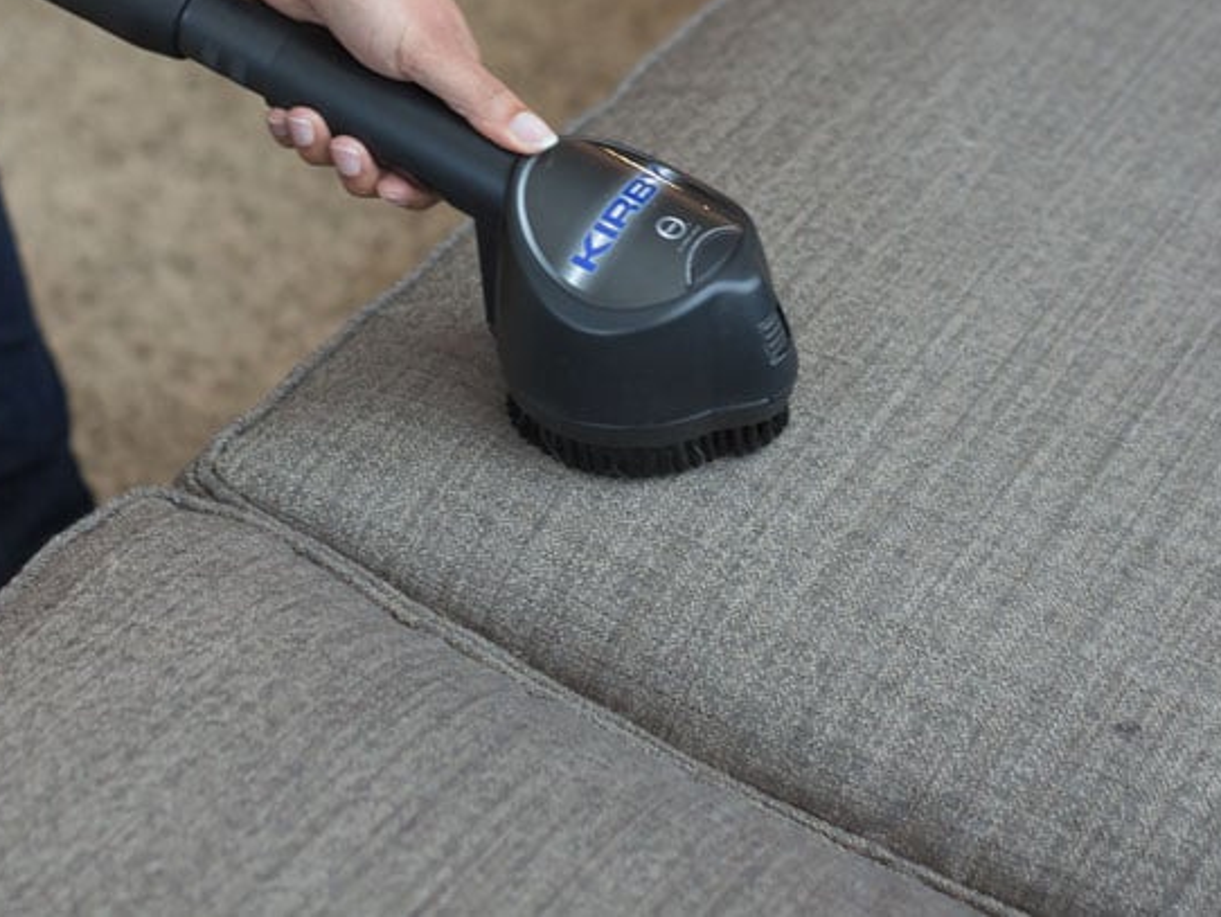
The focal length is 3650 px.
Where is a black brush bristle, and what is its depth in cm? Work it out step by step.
Pixel: (649, 453)
Endpoints: (519, 433), (787, 424)
Apparent size = sqrt((787 - 519)**2 + (433 - 424)**2) = 268 px
True size ~ 10.4 cm
Depth = focal length * true size / apparent size = 3650 * 10.4 / 268 = 141.6 cm
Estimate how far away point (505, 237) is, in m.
1.36
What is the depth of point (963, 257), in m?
1.50
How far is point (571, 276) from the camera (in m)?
1.34
